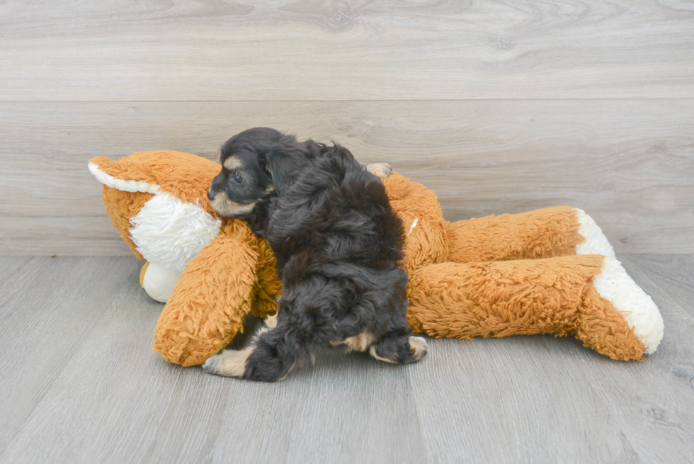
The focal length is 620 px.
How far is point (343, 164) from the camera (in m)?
0.678
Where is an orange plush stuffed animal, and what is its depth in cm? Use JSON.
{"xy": [437, 266], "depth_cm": 72.8}
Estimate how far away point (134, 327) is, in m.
0.750
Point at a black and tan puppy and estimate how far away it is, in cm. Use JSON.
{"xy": [316, 253], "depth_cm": 65.0}
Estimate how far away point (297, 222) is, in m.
0.659
